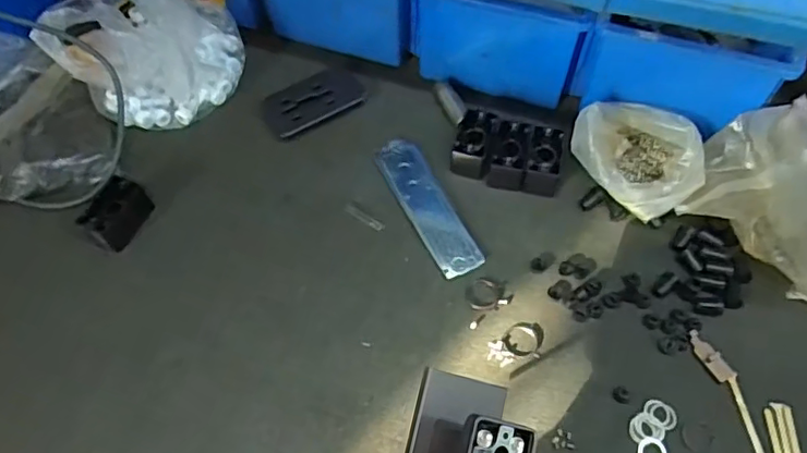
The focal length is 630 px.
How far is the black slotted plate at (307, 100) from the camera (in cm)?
57.9
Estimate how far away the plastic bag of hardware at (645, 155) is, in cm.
52.0
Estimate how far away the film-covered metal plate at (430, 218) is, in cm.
52.2
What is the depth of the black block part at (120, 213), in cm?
50.8
